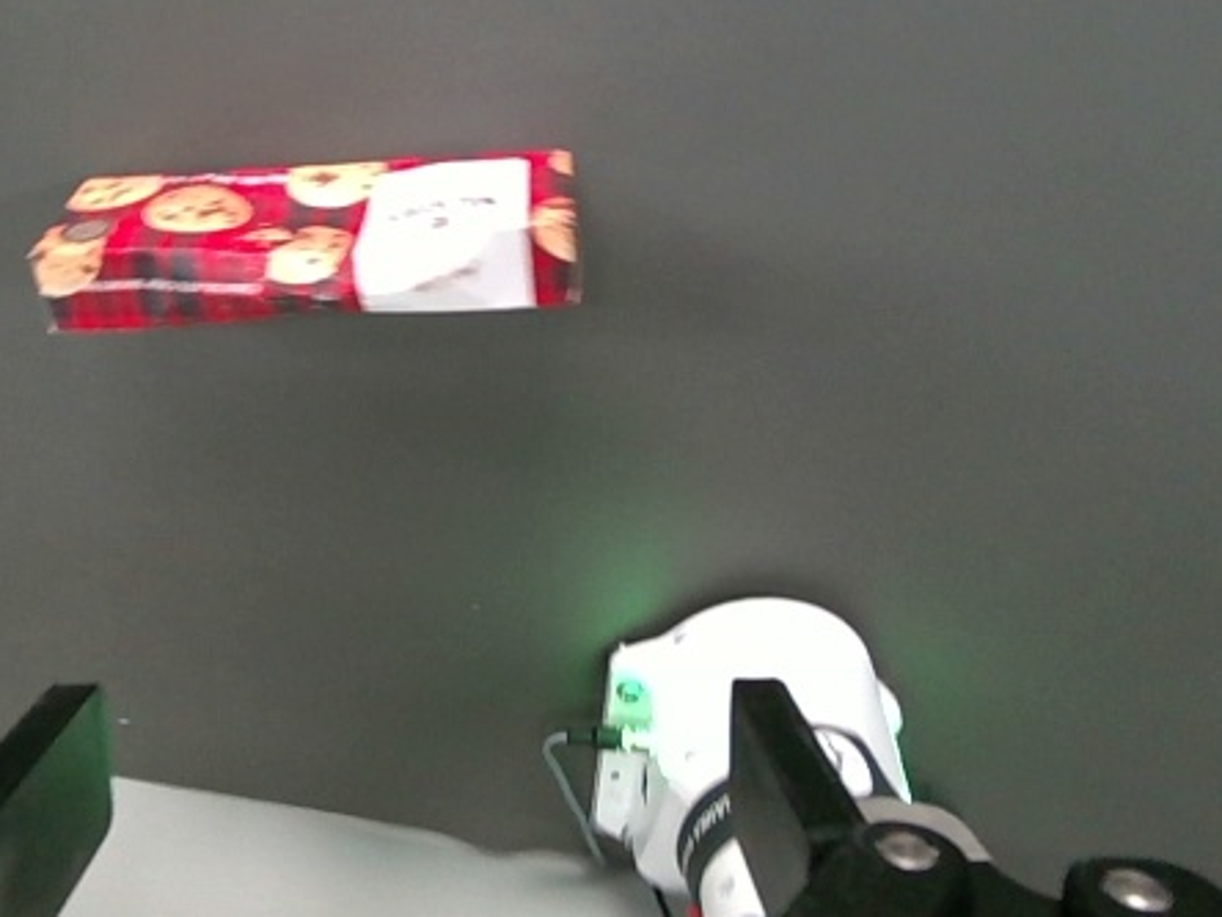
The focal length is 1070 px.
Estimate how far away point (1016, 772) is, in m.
0.703
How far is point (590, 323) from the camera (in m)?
0.565
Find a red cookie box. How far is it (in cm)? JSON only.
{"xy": [405, 232], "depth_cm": 46.4}
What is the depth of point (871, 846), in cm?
10.3
